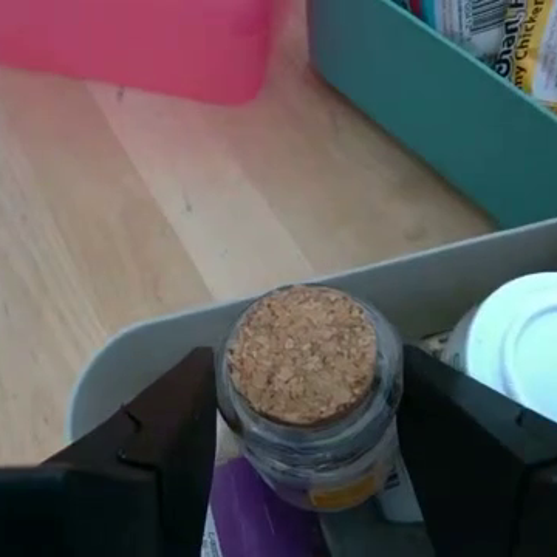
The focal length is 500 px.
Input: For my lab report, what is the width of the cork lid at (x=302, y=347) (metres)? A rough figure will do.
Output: 0.03 meters
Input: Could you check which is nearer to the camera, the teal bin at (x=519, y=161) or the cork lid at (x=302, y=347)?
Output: the cork lid
